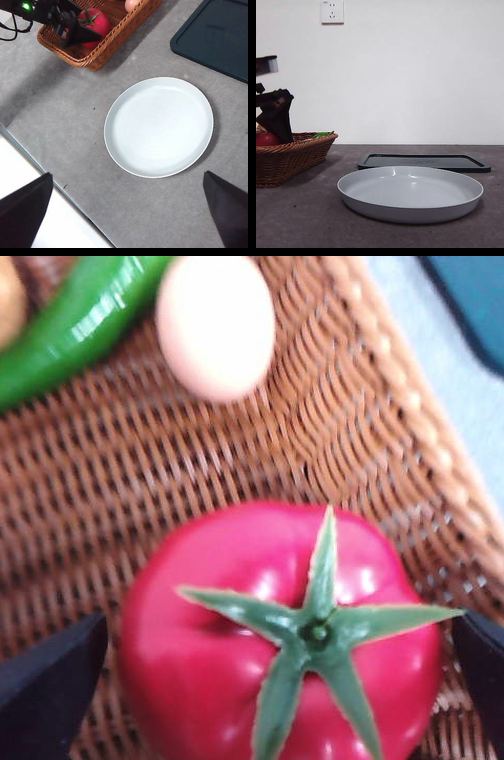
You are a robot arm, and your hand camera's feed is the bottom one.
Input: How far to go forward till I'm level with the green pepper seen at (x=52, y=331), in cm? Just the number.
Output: 8.2
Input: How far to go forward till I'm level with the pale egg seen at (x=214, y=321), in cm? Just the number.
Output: 7.2
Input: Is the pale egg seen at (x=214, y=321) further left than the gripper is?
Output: yes
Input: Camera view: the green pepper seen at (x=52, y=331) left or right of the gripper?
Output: left
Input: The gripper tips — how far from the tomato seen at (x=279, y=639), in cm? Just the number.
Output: 1.9
